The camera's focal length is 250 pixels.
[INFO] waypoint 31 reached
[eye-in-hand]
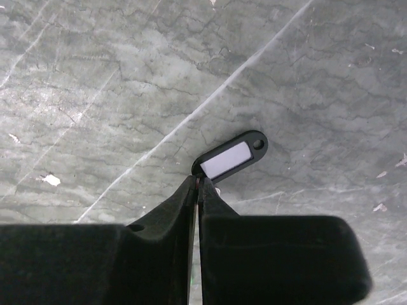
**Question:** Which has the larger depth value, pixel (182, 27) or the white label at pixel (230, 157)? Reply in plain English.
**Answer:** The white label at pixel (230, 157) is farther.

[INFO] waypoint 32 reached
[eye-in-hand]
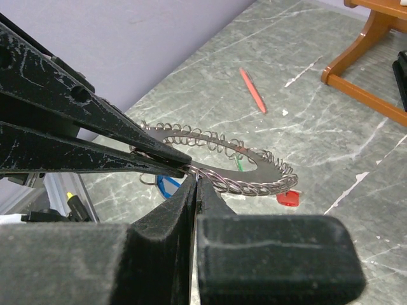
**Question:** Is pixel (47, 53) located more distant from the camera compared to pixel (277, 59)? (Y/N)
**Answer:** N.

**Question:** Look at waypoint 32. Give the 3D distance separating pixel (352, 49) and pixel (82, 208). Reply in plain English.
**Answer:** 62.9 centimetres or so.

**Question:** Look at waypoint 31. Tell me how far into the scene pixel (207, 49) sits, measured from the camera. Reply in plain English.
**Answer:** About 12.2 centimetres.

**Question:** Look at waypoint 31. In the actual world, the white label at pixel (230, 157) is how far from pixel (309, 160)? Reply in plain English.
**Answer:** Estimated: 5.4 centimetres.

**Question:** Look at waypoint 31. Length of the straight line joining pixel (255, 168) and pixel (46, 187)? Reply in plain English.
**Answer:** Close to 12.7 centimetres.

